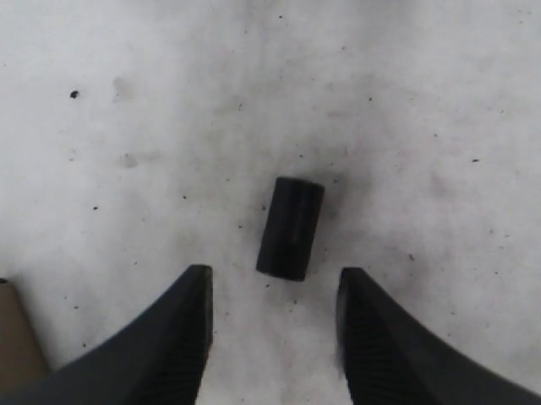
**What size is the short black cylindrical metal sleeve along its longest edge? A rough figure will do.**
3 centimeters

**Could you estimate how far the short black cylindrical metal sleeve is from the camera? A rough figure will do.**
14 centimeters

